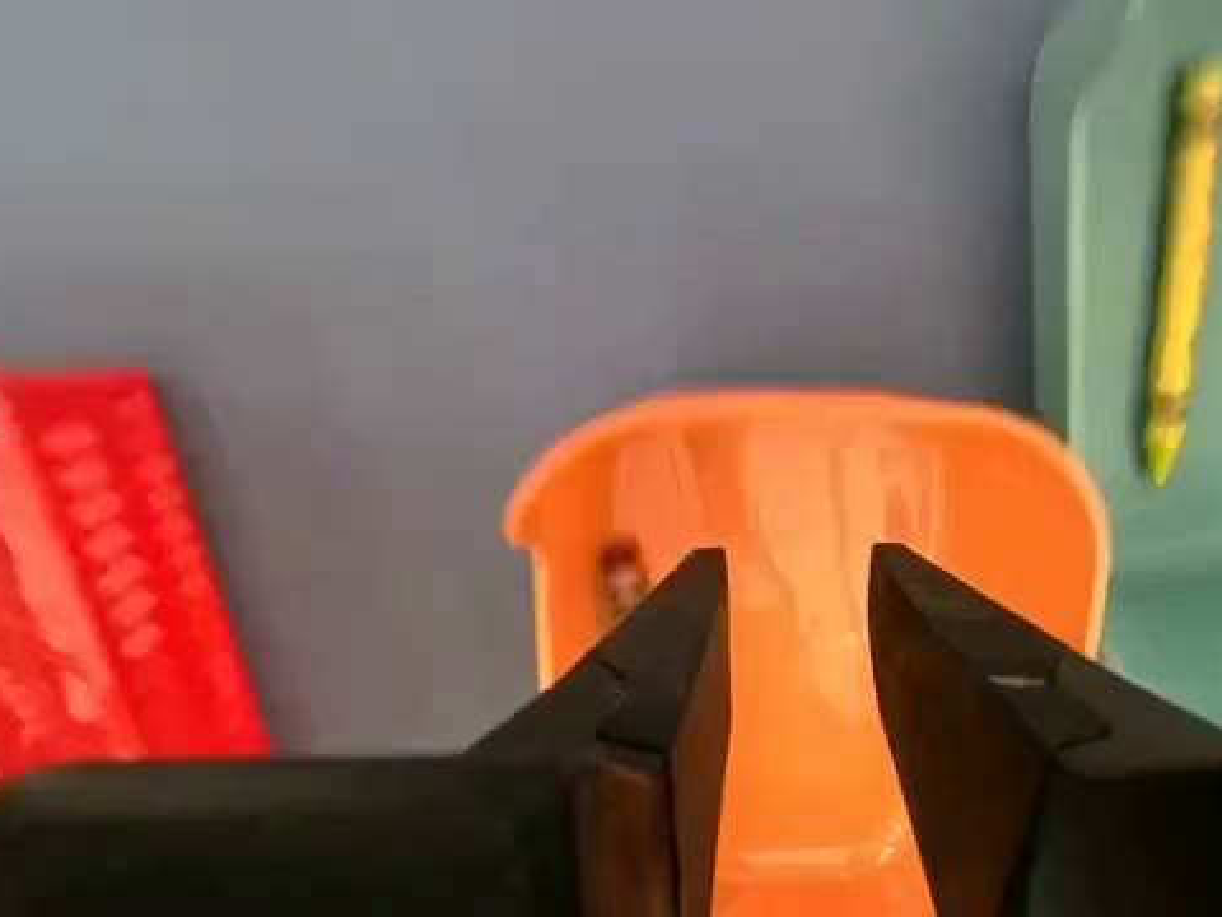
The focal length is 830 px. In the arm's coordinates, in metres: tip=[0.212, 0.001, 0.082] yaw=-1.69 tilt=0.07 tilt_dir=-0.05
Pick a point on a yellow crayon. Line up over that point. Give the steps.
Yellow crayon: at (1202, 110)
Going straight down, the gripper lands at: (764, 439)
Offset right in the picture ~ 0.085 m
Offset up in the picture ~ 0.070 m
Picture right, in the arm's axes = (cos(yaw), sin(yaw)) = (cos(-1.69), sin(-1.69)) = (-0.119, -0.993)
Picture up, in the arm's axes = (-sin(yaw), cos(yaw)) = (0.993, -0.119)
Move = offset right * picture right + offset up * picture up = 0.085 * (-0.119, -0.993) + 0.070 * (0.993, -0.119) = (0.059, -0.093) m
Target = tip + move = (0.212, 0.001) + (0.059, -0.093) = (0.271, -0.092) m
Length of the move = sqrt(0.059**2 + (-0.093)**2) = 0.110 m
Lined up before the move (within 0.02 m)? 0.110 >= 0.02, so no
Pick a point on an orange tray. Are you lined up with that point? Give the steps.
Orange tray: at (782, 475)
Going straight down, the gripper lands at: (764, 439)
Offset right in the picture ~ 0.005 m
Offset up in the picture ~ -0.008 m
Picture right, in the arm's axes = (cos(yaw), sin(yaw)) = (cos(-1.69), sin(-1.69)) = (-0.119, -0.993)
Picture up, in the arm's axes = (-sin(yaw), cos(yaw)) = (0.993, -0.119)
Move = offset right * picture right + offset up * picture up = 0.005 * (-0.119, -0.993) + (-0.008) * (0.993, -0.119) = (-0.009, -0.004) m
Target = tip + move = (0.212, 0.001) + (-0.009, -0.004) = (0.203, -0.003) m
Length of the move = sqrt((-0.009)**2 + (-0.004)**2) = 0.010 m
Lined up (within 0.02 m)? 0.010 < 0.02, so yes
